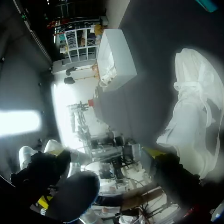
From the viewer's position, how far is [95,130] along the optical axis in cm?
445.9

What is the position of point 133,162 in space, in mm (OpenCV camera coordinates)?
(475, 1098, 1915)

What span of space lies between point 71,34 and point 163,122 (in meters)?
3.686

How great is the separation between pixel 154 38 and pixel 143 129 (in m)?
0.401

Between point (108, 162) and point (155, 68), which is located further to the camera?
point (108, 162)

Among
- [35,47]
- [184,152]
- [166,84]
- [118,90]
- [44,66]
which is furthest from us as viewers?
[44,66]

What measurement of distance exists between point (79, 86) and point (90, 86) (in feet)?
1.814

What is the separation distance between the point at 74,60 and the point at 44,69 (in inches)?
63.78

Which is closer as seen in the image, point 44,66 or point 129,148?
point 129,148

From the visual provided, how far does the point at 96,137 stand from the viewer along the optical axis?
4.047 meters

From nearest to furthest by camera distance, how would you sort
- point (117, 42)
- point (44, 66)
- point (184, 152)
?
point (184, 152), point (117, 42), point (44, 66)

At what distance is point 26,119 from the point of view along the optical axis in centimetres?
227.1

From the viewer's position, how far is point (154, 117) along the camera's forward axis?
36.6cm

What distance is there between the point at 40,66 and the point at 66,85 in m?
1.642

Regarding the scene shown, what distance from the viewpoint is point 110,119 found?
1.228 meters

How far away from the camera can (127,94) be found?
574 millimetres

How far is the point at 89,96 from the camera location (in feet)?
15.102

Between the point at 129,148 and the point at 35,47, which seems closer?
the point at 129,148

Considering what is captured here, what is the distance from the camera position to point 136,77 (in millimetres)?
428

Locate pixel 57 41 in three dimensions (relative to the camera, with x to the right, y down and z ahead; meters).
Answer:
(-2.833, -3.823, 3.658)

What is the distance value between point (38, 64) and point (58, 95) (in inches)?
73.89

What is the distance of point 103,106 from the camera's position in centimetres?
151.9

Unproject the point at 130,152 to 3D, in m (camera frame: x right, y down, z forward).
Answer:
(0.399, 0.834, 1.902)
